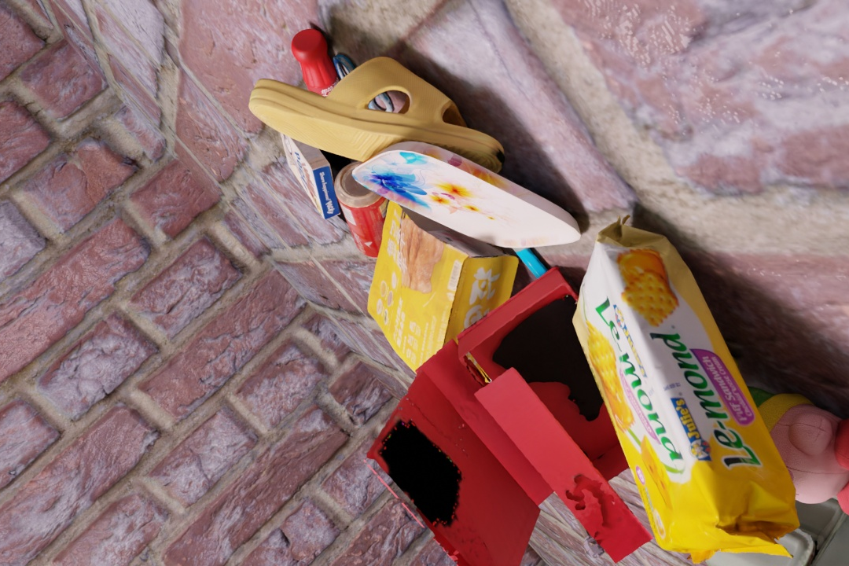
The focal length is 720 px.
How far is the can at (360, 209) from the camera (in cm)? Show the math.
Edge pixels: (341, 169), (378, 254)
Real size ≈ 12.5 cm
Size in the image = √((378 − 341)² + (254 − 169)²) = 93 px
Distance from the camera = focal length × real size ÷ size in the image = 720 × 12.5 ÷ 93 = 96.8 cm
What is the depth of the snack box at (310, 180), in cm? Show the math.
Edge pixels: (281, 133), (336, 215)
Real size ≈ 13.2 cm
Size in the image = √((336 − 281)² + (215 − 133)²) = 99 px
Distance from the camera = focal length × real size ÷ size in the image = 720 × 13.2 ÷ 99 = 96.0 cm
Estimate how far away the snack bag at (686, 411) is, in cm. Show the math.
Edge pixels: (622, 218), (752, 552)
Real size ≈ 26.9 cm
Size in the image = √((752 − 622)² + (552 − 218)²) = 358 px
Distance from the camera = focal length × real size ÷ size in the image = 720 × 26.9 ÷ 358 = 54.1 cm
